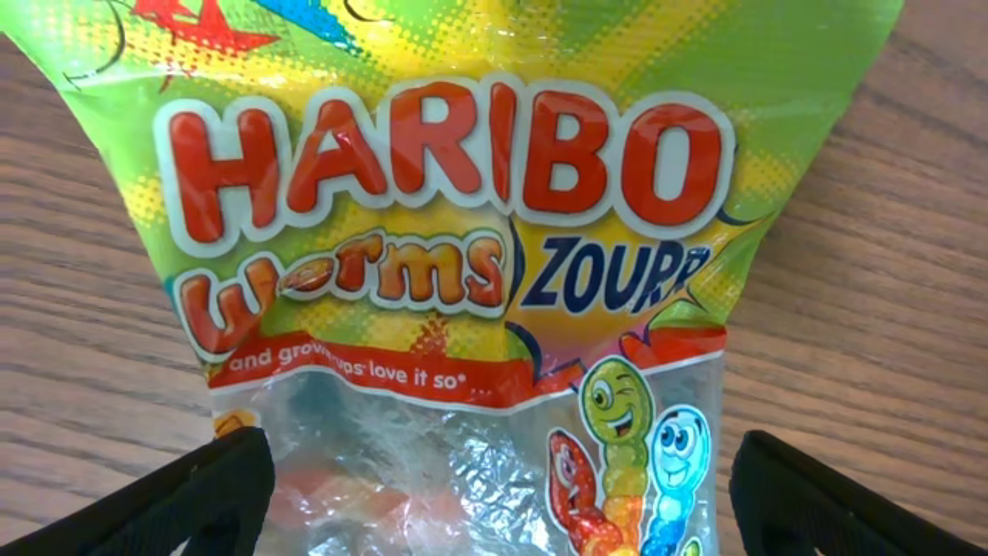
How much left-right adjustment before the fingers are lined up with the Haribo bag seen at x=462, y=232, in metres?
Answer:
0.006 metres left.
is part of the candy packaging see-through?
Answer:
yes, the lower part is
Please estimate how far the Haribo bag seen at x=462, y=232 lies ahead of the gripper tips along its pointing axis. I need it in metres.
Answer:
0.023 metres.
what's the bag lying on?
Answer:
a brown wood-grain surface
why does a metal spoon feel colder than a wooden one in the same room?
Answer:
metal conducts heat away from your hand faster than wood does, so it feels colder even at the same temperature.
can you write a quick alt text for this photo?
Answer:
a colorful bag of haribo sour gummy worms lies on a wood-grain surface between two dark gripper fingers.
